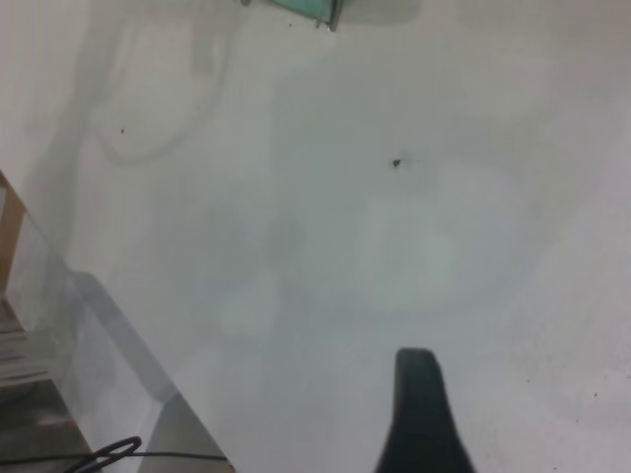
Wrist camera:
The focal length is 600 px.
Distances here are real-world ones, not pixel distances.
1. Estimate the distance that separates the spot at pixel <297, 457> and the spot at pixel <520, 454>. A rough figure will do.
6in
2. farther from camera: the spot at pixel <526, 313> or the spot at pixel <84, 264>?
The spot at pixel <84, 264>
3. Which object has the greater depth, the spot at pixel <230, 214> or the spot at pixel <518, 375>?
The spot at pixel <230, 214>
4. Distance, the spot at pixel <518, 375> to the spot at pixel <171, 137>? A rough figure will do.
12in
5. Distance of the spot at pixel <520, 454> from the lens? A rough figure will do.
11in
6. Report the depth value at the spot at pixel <297, 457>. A rough figure will do.
14in
7. Estimate how far the spot at pixel <230, 214> lies from the spot at pixel <526, 313> in the physical scene. A rough figure will do.
8in
8. What depth does the camera see the spot at pixel <171, 137> at? A rough figure will do.
18in
